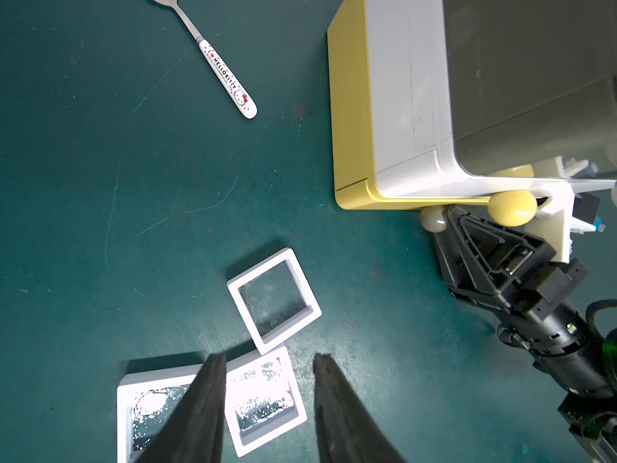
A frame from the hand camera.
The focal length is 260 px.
Q: gripper pushed 40 cm where it points... still short of the white patterned handle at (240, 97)? Yes or no?
A: no
Q: Do you need to move left to be aligned with the white patterned handle? Yes or no?
A: yes
